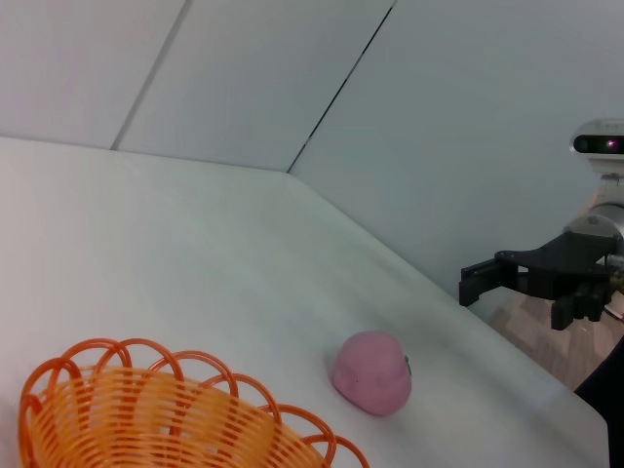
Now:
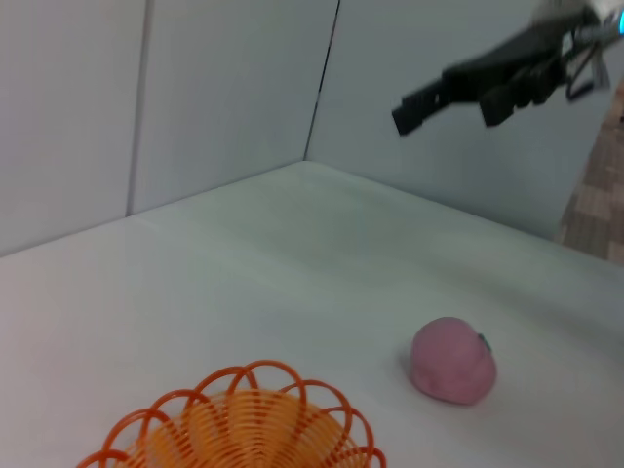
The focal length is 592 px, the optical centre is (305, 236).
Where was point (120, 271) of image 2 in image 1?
[92, 192]
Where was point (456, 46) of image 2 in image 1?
[459, 120]
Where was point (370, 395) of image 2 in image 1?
[291, 377]
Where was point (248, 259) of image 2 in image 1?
[213, 230]
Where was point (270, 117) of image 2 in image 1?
[273, 120]
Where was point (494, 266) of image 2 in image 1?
[430, 322]
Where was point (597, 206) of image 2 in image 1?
[526, 329]
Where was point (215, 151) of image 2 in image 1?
[214, 128]
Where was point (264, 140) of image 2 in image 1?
[260, 139]
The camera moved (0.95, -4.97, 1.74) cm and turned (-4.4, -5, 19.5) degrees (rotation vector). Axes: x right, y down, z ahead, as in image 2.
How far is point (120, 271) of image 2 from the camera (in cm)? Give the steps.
Match in image 1: (92, 192)
Lens distortion: small
Corrected for the turn = (92, 192) rotated by (4.4, 5, -19.5) degrees = (137, 212)
Parallax in y = 212 − 271 = -59 px
Pixels from centre = 212 − 236 = -24 px
Depth = (focal length × move down − pixels from centre × move ahead) ÷ parallax = (592 × (-4.97) − (-24) × 1.74) ÷ (-59) = (-2942.24 − (-41.76)) ÷ (-59) = -2900.48 ÷ (-59) = 49.2 cm
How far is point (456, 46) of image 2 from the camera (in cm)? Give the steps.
Match in image 1: (459, 120)
Lens distortion: small
Corrected for the turn = (459, 120) rotated by (4.4, 5, -19.5) degrees = (460, 13)
Parallax in y = 13 − 46 = -33 px
Pixels from centre = 13 − 236 = -223 px
Depth = (focal length × move down − pixels from centre × move ahead) ÷ parallax = (592 × (-4.97) − (-223) × 1.74) ÷ (-33) = (-2942.24 − (-388.02)) ÷ (-33) = -2554.22 ÷ (-33) = 77.4 cm
